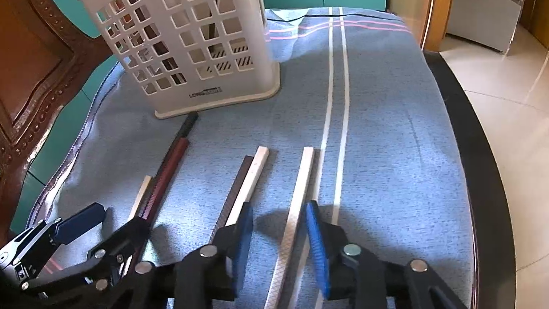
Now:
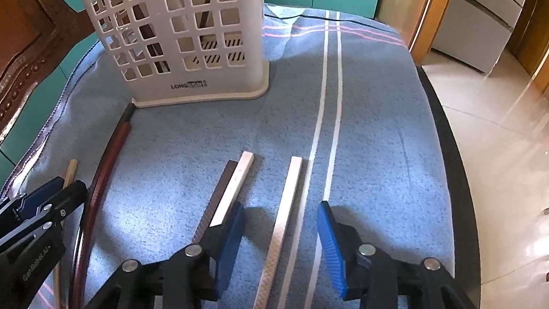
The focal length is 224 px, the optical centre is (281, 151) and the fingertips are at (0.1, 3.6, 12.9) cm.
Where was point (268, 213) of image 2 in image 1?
[283, 201]
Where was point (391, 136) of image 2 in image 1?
[399, 119]
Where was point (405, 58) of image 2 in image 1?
[410, 44]
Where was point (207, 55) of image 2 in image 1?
[218, 63]
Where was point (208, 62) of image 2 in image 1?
[220, 70]
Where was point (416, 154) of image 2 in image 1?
[425, 133]
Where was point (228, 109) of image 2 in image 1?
[243, 111]
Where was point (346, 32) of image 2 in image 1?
[349, 26]
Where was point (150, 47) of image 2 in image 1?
[165, 62]
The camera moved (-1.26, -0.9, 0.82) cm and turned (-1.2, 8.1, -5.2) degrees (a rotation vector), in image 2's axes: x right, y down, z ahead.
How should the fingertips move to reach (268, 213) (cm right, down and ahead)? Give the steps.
Match in image 1: (283, 201)
Lens distortion: small
With the camera's turn undone = (283, 201) rotated by (1.2, -8.1, 5.2) degrees = (247, 195)
Shift in x = 247 - 268 = -21 px
Pixels from centre = 247 - 281 = -34 px
Depth = (focal length * move right - pixels from centre * move ahead) / shift = (224 * (-1.26) - (-34) * 0.82) / (-21) = (-282.24 - (-27.88)) / (-21) = -254.36 / (-21) = 12.1 cm
Right of the camera = (x - centre x) * depth / focal length = (268 - 281) * 12.1 / 224 = -0.7 cm
Down from the camera = (y - centre y) * depth / focal length = (213 - 151) * 12.1 / 224 = 3.3 cm
From the fingertips = (right, down, depth) - fingertips = (-0.7, 3.3, 12.1) - (0.1, 3.6, 12.9) = (-0.8, -0.3, -0.8) cm
Between the fingers? yes
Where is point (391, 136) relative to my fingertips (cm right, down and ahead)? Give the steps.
Match in image 1: (399, 119)
Lens distortion: too large to triangulate
Depth: about 14.8 cm
Right of the camera: about 7.9 cm
Down from the camera: about -1.1 cm
From the fingertips = (right, down, depth) - fingertips = (7.9, -1.1, 14.8) - (0.1, 3.6, 12.9) = (7.8, -4.7, 1.9) cm
Between the fingers? no
